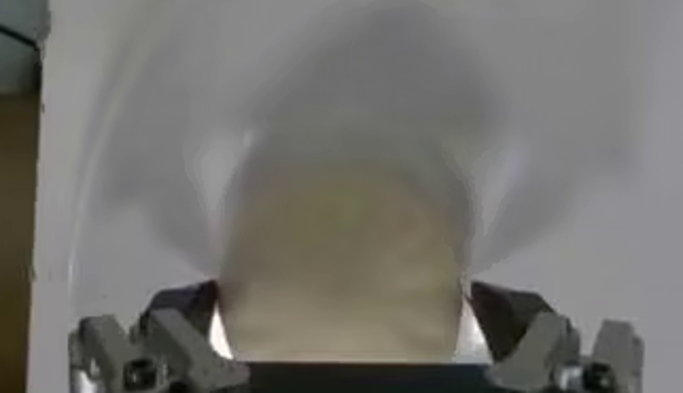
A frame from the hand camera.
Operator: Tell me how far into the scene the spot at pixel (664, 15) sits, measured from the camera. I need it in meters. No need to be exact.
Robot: The distance between the lens and the spot at pixel (664, 15) is 0.23 m.
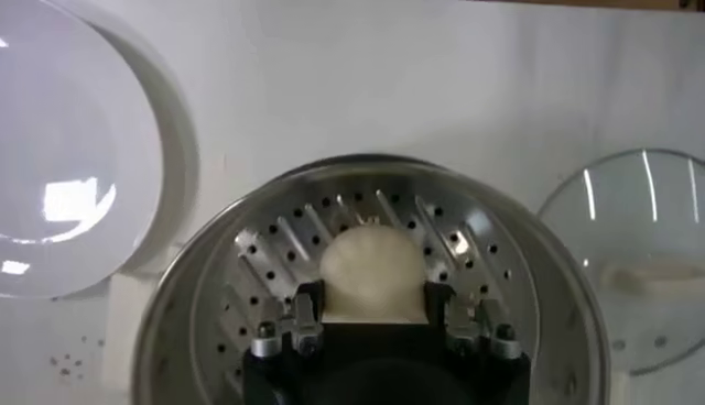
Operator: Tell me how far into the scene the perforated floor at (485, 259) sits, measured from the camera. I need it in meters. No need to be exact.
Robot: The distance between the lens and the perforated floor at (485, 259) is 0.29 m.
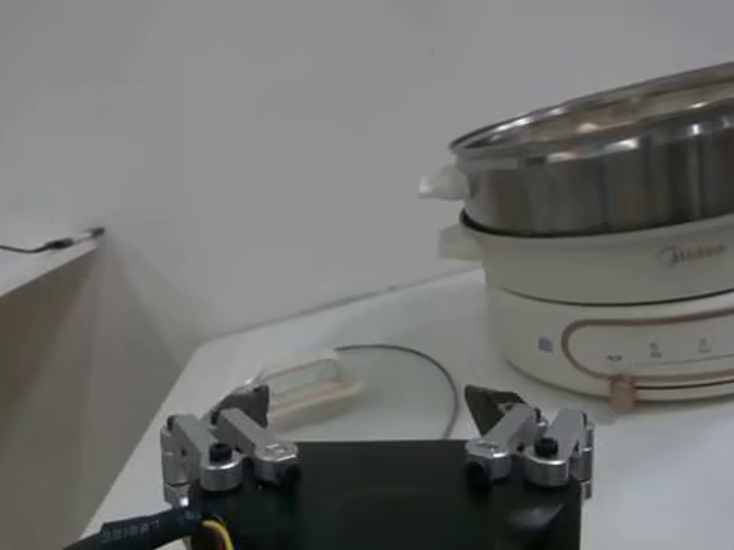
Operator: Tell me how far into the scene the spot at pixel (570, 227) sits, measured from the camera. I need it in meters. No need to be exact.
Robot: The distance between the lens and the spot at pixel (570, 227) is 0.36 m.
